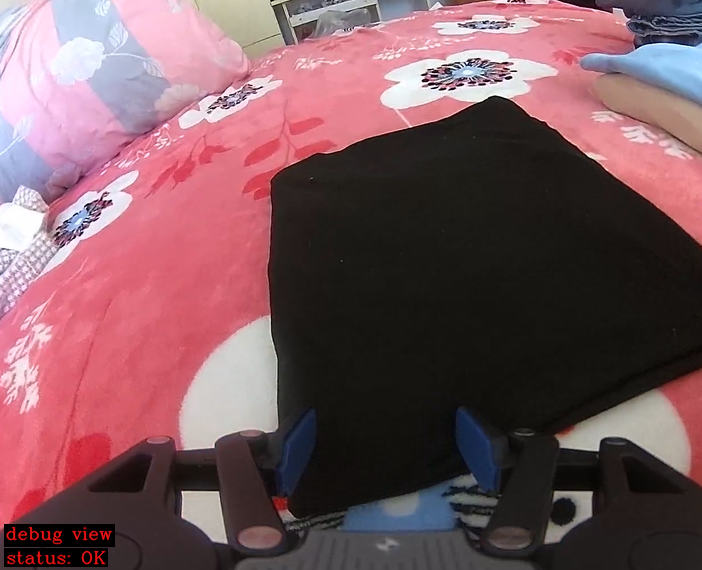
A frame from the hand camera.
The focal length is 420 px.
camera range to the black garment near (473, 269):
7.6 in
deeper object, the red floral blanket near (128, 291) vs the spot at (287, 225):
the red floral blanket near (128, 291)
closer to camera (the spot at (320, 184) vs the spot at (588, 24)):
the spot at (320, 184)
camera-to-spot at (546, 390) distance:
5.6 in
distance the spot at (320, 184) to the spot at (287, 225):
1.9 in
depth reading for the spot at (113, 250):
16.0 in
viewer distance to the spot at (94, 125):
27.7 in
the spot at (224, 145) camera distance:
21.6 in
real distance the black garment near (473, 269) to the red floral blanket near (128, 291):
10.9 in
